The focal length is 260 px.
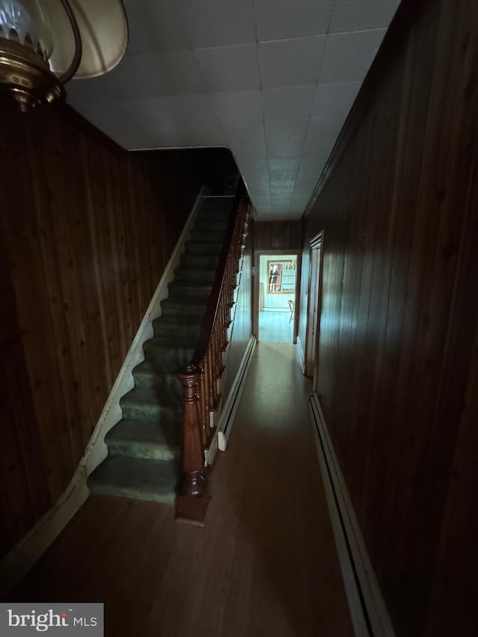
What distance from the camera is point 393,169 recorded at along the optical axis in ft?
3.63

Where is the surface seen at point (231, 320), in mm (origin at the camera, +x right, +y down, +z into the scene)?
(-81, 23, 2676)

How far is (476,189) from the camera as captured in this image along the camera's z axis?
2.11 feet

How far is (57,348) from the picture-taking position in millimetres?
1525

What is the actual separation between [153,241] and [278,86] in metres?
1.85

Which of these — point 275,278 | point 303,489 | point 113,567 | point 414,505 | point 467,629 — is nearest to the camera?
point 467,629

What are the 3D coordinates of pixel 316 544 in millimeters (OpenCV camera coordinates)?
(440, 1284, 1476)

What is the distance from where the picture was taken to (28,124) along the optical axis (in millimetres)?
1343

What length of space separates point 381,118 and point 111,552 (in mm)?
2667

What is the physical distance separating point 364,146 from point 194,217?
9.21ft

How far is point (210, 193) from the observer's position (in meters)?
4.52

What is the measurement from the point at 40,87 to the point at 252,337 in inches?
178

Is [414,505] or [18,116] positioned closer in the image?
[414,505]

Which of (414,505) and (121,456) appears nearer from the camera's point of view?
(414,505)

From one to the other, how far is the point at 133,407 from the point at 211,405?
713 mm

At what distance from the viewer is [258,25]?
959 millimetres

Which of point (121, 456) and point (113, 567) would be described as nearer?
point (113, 567)

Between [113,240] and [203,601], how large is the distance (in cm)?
230

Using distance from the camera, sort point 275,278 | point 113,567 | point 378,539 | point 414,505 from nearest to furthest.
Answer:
point 414,505
point 378,539
point 113,567
point 275,278

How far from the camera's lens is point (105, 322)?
6.56 feet

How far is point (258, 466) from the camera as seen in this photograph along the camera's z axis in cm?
208

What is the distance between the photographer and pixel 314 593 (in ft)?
4.09

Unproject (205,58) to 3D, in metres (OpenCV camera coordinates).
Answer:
(-0.15, -1.12, 1.12)
